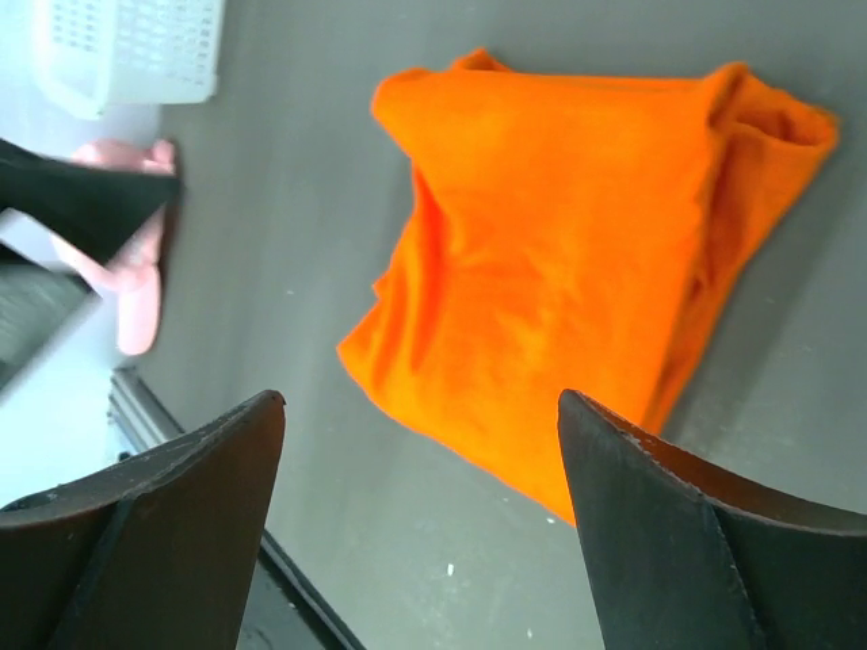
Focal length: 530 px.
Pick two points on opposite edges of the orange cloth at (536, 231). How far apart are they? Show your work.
Real size ≈ 19.7 cm
Endpoints: (415, 430), (630, 78)
Size in the image = √((630 - 415)² + (430 - 78)²) = 412 px
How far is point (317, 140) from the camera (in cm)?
40.6
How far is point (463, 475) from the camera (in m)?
0.328
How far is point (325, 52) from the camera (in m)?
0.393
